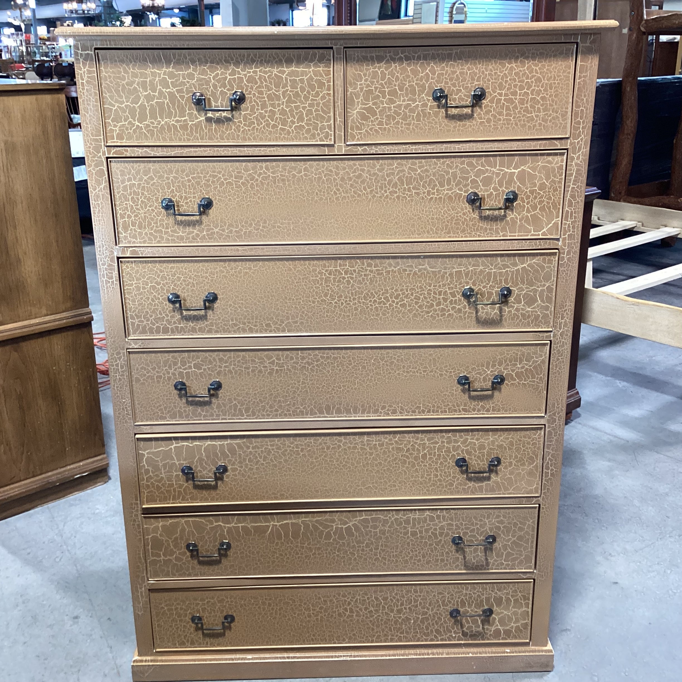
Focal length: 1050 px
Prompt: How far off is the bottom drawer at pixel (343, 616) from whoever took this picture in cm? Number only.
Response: 236

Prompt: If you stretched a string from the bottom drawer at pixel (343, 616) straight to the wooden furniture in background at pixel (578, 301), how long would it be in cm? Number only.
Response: 146

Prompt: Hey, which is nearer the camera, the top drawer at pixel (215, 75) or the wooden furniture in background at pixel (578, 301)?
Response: top drawer

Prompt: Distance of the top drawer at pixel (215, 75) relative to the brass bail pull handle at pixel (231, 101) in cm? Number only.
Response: 6

